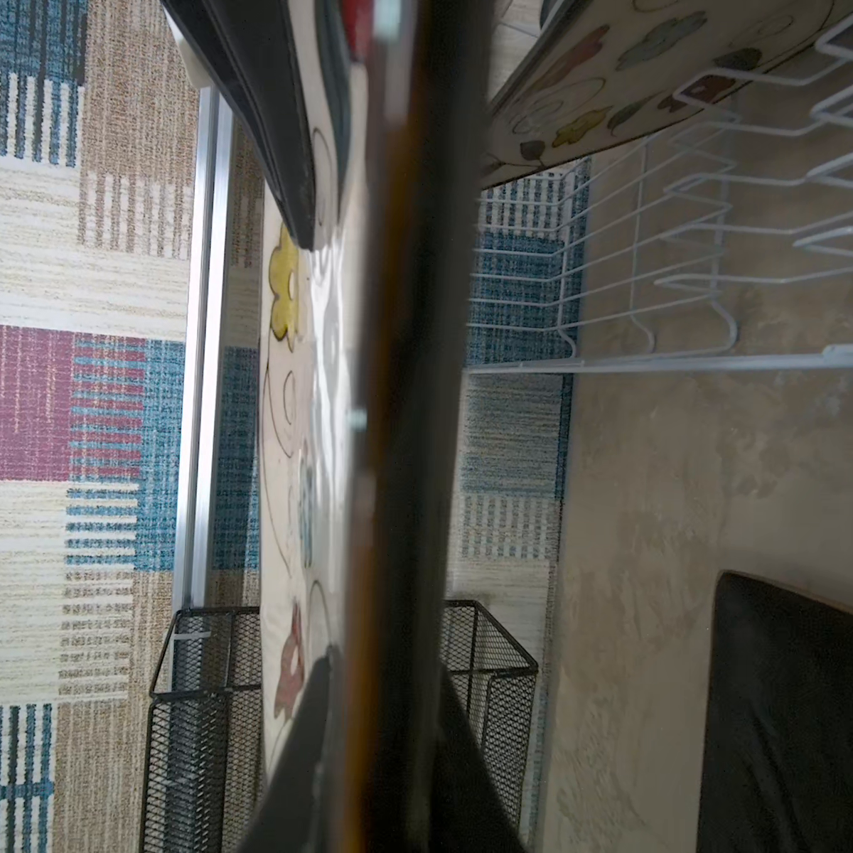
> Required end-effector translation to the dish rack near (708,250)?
23.1 centimetres to the right, 3.2 centimetres up and 29.6 centimetres forward from the fingertips.
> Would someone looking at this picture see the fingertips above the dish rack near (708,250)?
No.
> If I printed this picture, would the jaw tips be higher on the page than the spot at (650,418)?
No.
